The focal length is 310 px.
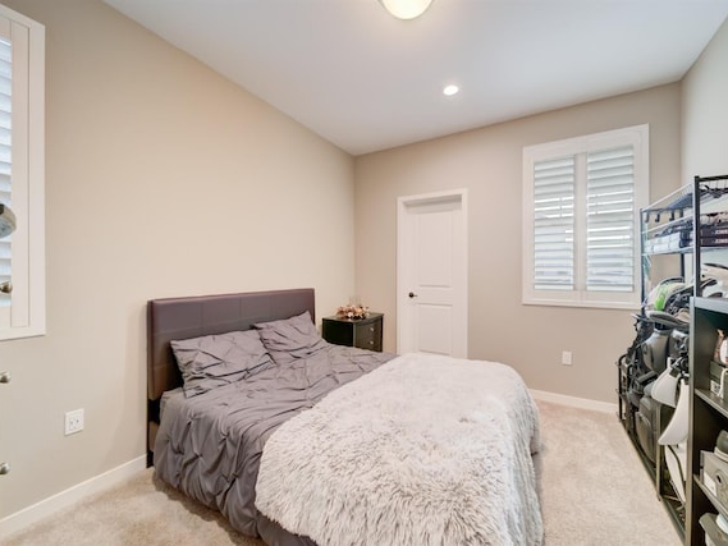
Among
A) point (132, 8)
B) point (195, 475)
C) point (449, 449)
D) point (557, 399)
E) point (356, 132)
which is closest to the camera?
point (449, 449)

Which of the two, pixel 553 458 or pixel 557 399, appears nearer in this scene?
pixel 553 458

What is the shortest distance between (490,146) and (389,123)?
42.5 inches

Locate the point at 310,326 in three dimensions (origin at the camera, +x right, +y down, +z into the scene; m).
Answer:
(-0.48, 0.49, 2.93)

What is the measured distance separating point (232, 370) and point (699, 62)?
152 inches

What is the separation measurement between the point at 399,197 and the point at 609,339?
101 inches

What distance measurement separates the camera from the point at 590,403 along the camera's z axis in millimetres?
2718

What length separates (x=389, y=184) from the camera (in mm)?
3926

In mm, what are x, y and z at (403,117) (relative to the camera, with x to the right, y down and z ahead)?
(408, -1554, 3113)

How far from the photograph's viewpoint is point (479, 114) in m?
2.99

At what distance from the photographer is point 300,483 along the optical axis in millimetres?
1236

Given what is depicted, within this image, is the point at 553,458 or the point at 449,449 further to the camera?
the point at 553,458

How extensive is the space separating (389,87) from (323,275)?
2.02 meters

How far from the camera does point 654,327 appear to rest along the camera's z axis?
1.97 metres

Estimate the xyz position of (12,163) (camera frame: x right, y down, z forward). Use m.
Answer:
(-1.68, -0.53, 1.61)

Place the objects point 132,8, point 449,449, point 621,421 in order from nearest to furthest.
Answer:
1. point 449,449
2. point 132,8
3. point 621,421

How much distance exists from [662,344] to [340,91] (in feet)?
9.62

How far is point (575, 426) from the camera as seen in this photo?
7.90ft

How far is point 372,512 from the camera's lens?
1.06 metres

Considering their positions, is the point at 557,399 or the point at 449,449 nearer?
the point at 449,449

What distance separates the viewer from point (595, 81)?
2.42m

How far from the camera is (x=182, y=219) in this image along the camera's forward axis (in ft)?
7.63

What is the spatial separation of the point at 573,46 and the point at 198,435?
3314 mm
